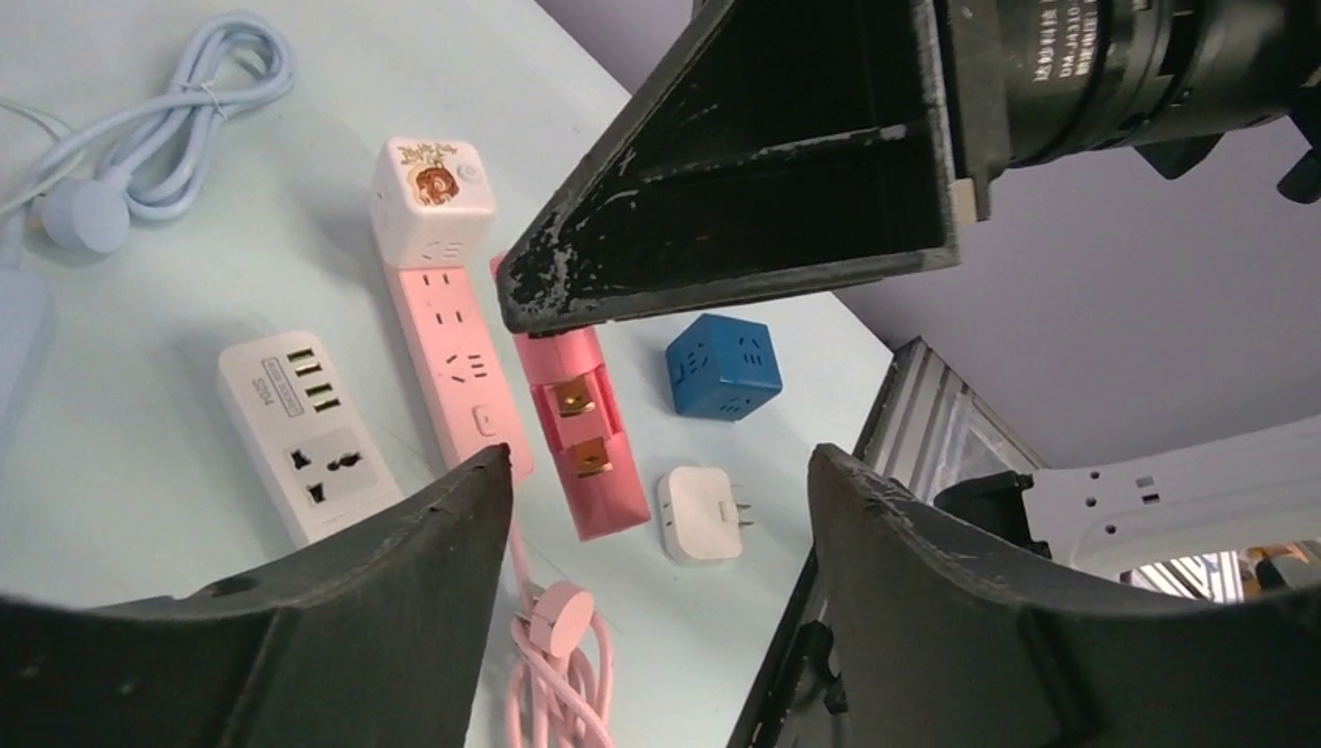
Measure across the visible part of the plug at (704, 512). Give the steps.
Actual span ≈ 6.5 cm
Edge pixels: (701, 468), (709, 561)
Span in the image = sqrt((709 - 701)^2 + (561 - 468)^2) = 93 px
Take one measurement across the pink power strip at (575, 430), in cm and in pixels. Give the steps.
Actual span ≈ 1.6 cm
Edge pixels: (546, 439), (621, 417)
Span in the image = sqrt((621 - 546)^2 + (439 - 417)^2) = 78 px
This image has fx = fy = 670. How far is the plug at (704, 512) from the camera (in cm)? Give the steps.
Depth = focal length * actual span / span in the image = 670 * 6.5 / 93 = 46.8 cm
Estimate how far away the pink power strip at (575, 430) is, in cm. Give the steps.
Depth = focal length * actual span / span in the image = 670 * 1.6 / 78 = 13.7 cm
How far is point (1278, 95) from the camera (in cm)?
16.2
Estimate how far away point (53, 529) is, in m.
0.29
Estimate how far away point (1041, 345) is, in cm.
68.5
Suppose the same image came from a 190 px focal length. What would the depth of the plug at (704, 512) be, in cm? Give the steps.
Depth = focal length * actual span / span in the image = 190 * 6.5 / 93 = 13.3 cm
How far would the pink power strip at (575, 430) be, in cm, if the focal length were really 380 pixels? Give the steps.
Depth = focal length * actual span / span in the image = 380 * 1.6 / 78 = 7.8 cm
